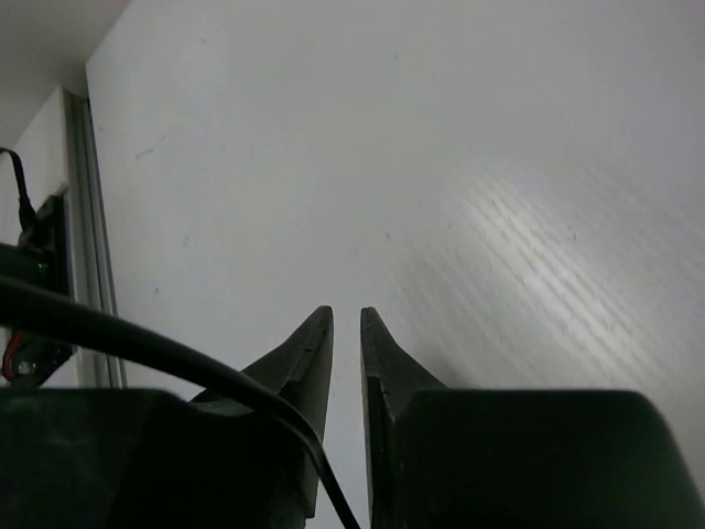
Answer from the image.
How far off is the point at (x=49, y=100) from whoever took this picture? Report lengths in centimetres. Maybe 53.9 cm.
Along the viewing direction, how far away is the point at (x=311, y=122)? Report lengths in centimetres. The depth is 25.8 cm.
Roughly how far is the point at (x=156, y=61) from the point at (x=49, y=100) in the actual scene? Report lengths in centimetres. 23.6 cm or so.
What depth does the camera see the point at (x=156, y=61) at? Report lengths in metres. Somewhere near 0.411 m.
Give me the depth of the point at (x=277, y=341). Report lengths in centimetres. Estimated at 22.2 cm.
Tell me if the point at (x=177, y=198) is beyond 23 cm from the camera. Yes
